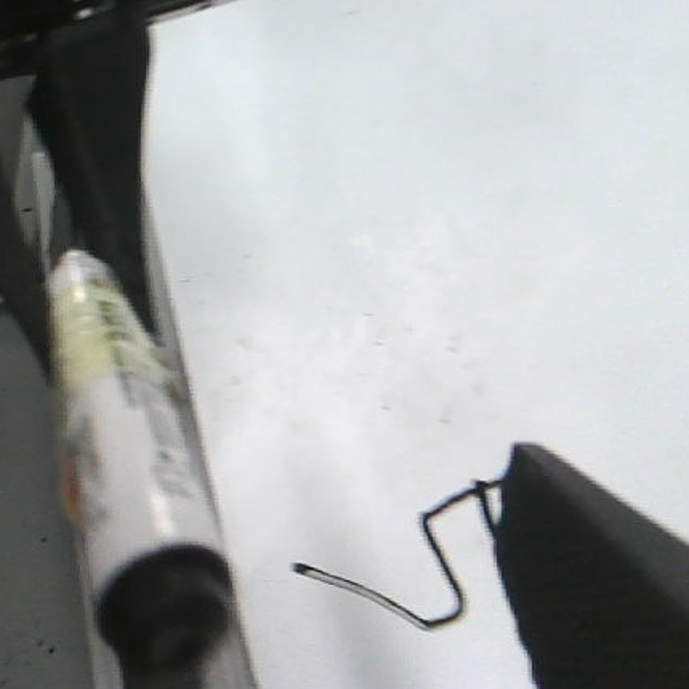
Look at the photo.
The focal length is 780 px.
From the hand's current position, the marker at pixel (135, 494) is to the left.
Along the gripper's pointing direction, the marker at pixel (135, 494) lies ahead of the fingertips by 13 millimeters.
